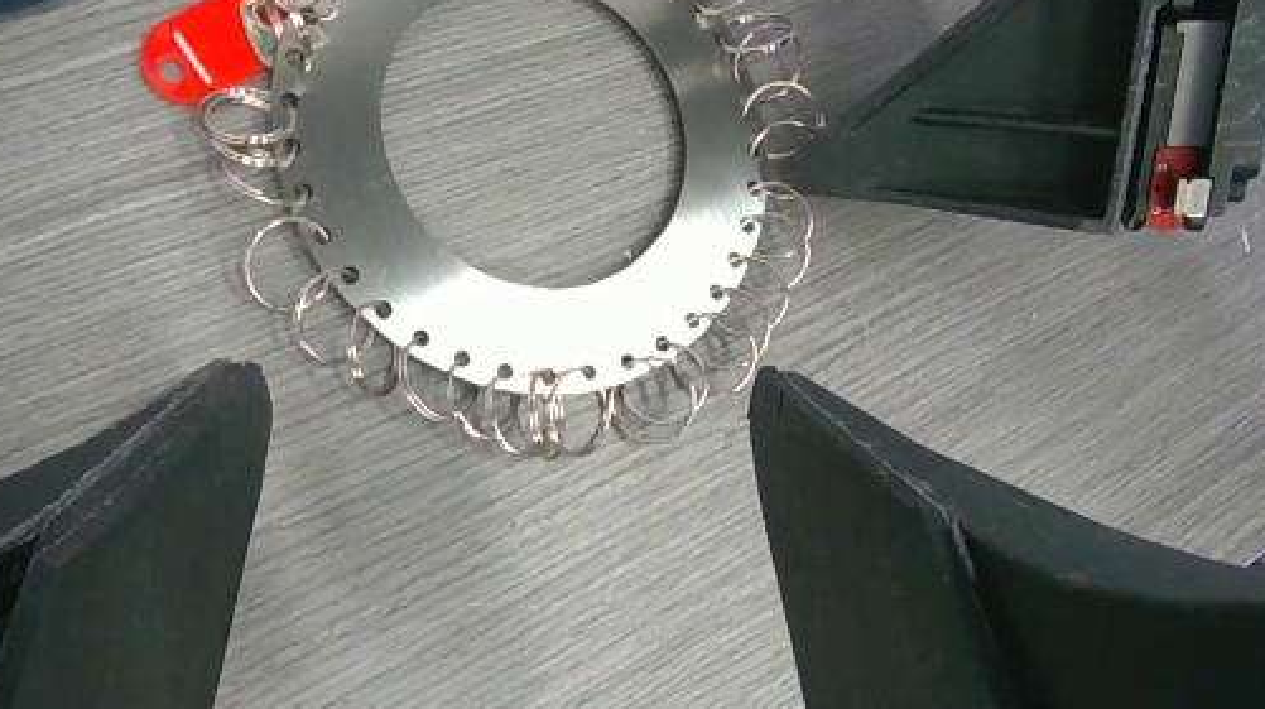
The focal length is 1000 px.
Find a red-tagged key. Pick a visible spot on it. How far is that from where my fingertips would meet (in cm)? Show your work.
Where the fingertips would meet: pixel (507, 392), depth ≈ 14.9 cm
Red-tagged key: pixel (200, 51), depth ≈ 23.6 cm
Forward = object depth - fingertip depth = 23.6 - 14.9 = 8.7 cm
Right of the fingertips ≈ -7.5 cm
Down from the fingertips ≈ -7.0 cm
Straight-line distance = √(forward² + right² + down²) = √(8.7² + (-7.5)² + (-7.0)²) = 13.5 cm
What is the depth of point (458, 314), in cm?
24.5
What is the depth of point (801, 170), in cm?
28.2
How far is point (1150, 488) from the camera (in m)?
0.32
